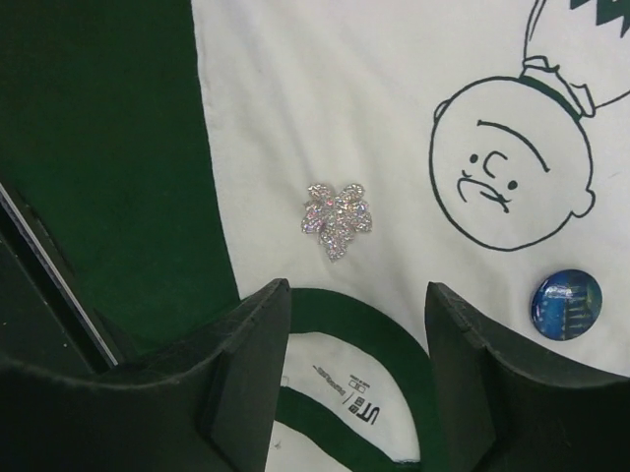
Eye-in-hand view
In 3D, how far are the fingertips from the green collar? Tell me briefly.
Answer:
approx 9.8 centimetres
What side-to-side motion aligns the claw with the round blue badge? Tell me briefly.
Answer:
12.1 centimetres to the right, more or less.
Should the TCP slide left or right to align with the sparkly silver leaf-shaped brooch? Tell me briefly.
Answer:
From what I can see, left.
how far ahead along the gripper direction is the round blue badge
Tell me briefly.
Answer:
4.4 centimetres forward.
Depth reading at the sparkly silver leaf-shaped brooch? Tell me briefly.
Answer:
The camera is 23.6 centimetres from the sparkly silver leaf-shaped brooch.
